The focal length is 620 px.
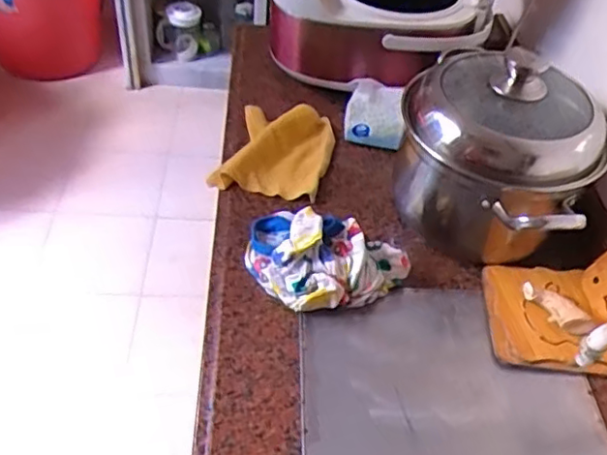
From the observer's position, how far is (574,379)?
0.67m

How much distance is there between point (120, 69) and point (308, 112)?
167.3cm

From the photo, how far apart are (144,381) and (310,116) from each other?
100.8 centimetres

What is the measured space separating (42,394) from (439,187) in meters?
1.35

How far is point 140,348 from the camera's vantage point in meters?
1.65

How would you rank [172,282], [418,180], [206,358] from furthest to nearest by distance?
[172,282] → [418,180] → [206,358]

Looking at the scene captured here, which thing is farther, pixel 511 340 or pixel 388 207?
pixel 388 207

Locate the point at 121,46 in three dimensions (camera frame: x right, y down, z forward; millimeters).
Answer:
(-656, -651, 2234)

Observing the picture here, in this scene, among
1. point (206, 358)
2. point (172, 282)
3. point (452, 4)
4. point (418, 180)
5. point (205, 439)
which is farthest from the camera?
point (172, 282)

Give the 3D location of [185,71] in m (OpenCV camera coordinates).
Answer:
(-0.419, -0.555, 2.194)

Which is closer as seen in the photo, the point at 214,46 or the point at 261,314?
the point at 261,314

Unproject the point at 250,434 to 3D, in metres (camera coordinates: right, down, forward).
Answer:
(-0.051, 0.200, 0.597)

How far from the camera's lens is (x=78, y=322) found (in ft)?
5.49

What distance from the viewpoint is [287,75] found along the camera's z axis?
98.8 centimetres

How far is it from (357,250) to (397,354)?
0.403 feet

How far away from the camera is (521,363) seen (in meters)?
0.66

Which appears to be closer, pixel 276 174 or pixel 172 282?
pixel 276 174

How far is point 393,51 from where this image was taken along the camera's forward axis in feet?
3.01

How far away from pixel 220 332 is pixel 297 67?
1.762 feet

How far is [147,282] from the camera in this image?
1673mm

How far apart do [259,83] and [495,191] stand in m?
0.48

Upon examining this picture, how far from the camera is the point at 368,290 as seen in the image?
26.74 inches

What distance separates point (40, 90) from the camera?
2232 millimetres
